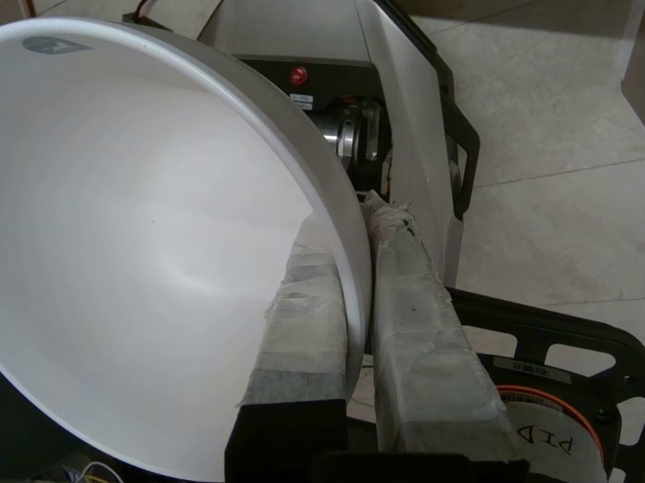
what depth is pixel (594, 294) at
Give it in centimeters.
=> about 110.6 cm
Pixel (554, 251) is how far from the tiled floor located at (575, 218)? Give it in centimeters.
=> about 9.2 cm
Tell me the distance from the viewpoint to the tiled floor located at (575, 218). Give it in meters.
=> about 1.026 m
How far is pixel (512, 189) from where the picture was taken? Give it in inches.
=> about 40.7 in
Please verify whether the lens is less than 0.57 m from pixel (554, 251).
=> no
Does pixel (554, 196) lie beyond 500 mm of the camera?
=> yes
